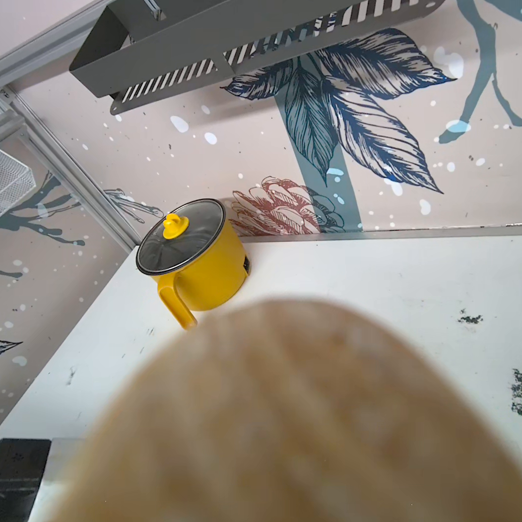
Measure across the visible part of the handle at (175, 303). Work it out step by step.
Real size: about 9.4 cm
Endpoints: (163, 275), (187, 329)
Size in pixels = sqrt((187 - 163)^2 + (329 - 275)^2) = 59 px
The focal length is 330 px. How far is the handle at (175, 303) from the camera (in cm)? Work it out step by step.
Depth = focal length * real size / size in pixels = 330 * 9.4 / 59 = 52.6 cm
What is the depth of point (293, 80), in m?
0.484
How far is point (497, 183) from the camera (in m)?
0.490
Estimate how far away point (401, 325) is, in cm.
45.7
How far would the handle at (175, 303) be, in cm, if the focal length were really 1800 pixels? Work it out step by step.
Depth = focal length * real size / size in pixels = 1800 * 9.4 / 59 = 286.8 cm
